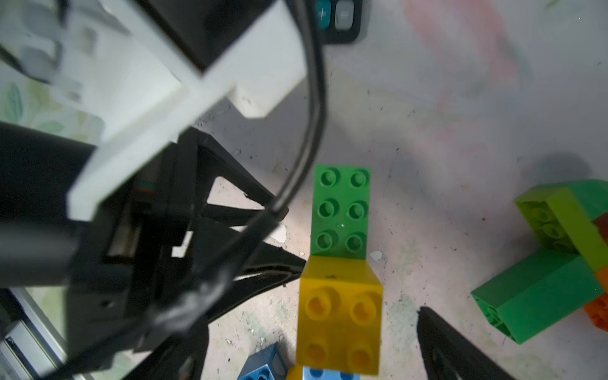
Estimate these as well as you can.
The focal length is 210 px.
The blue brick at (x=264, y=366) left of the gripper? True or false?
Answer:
True
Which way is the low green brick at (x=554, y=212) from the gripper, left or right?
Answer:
Right
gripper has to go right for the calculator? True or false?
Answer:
True
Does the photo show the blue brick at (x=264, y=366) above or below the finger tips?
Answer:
Below
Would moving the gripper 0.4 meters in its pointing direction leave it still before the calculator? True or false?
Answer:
False
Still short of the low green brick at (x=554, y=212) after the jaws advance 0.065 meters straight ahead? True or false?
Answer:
True
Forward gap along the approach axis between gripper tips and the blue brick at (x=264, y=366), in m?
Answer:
Approx. 0.043 meters
